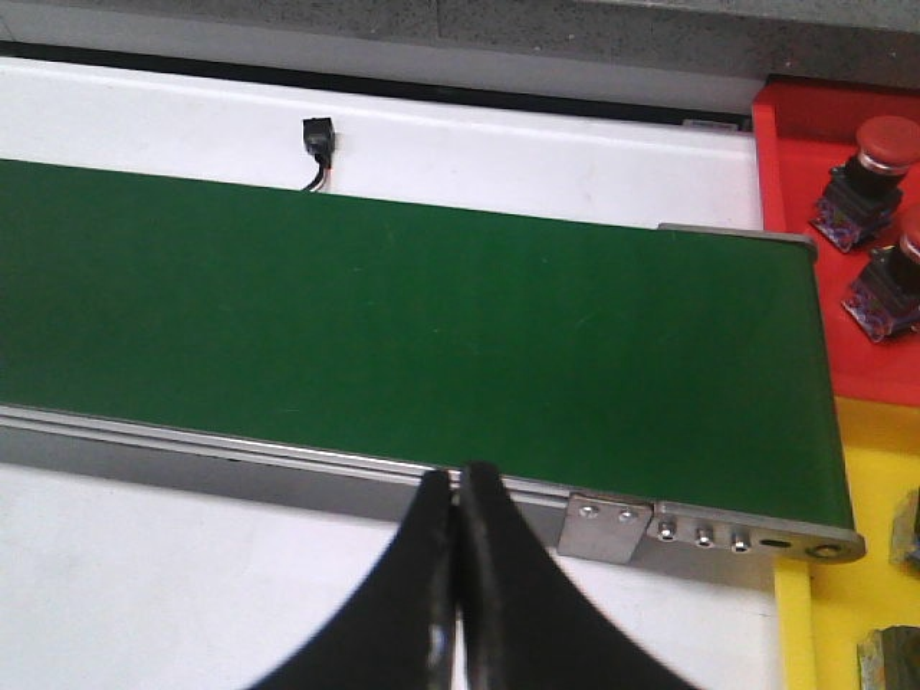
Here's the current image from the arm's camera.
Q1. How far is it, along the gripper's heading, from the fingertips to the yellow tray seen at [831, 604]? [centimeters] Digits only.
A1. 15.8

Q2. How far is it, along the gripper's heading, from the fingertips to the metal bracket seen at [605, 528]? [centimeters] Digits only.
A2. 15.2

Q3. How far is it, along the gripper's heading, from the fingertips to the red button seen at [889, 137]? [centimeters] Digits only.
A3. 29.9

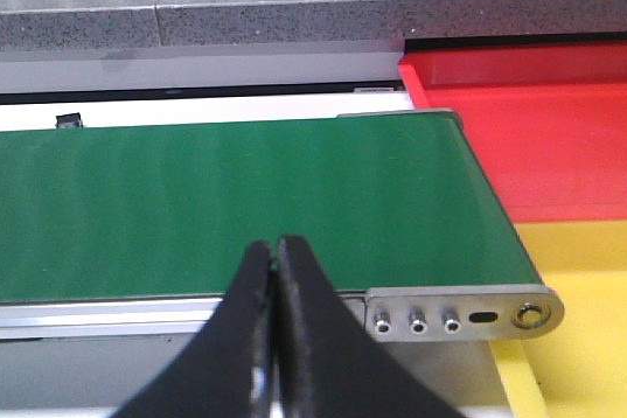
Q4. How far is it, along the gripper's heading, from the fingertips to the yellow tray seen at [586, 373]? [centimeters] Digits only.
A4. 11.9

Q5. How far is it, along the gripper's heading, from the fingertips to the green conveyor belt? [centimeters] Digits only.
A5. 16.6

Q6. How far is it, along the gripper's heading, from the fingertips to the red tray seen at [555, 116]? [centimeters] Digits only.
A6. 36.2

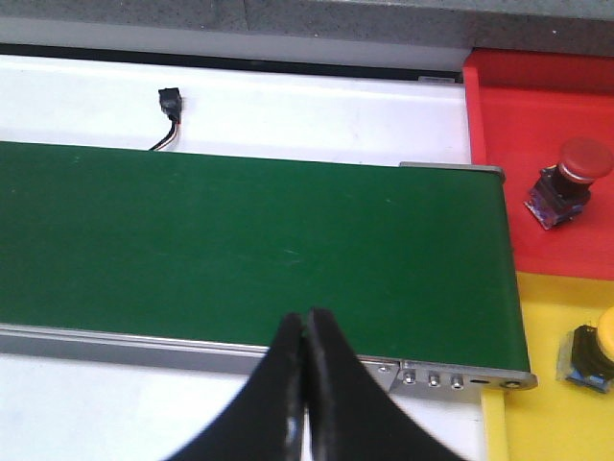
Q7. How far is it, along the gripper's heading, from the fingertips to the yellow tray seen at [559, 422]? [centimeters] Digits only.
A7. 15.9

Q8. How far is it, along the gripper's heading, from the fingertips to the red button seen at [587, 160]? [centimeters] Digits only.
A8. 24.6

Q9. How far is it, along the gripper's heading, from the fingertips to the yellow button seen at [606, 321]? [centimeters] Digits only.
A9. 15.2

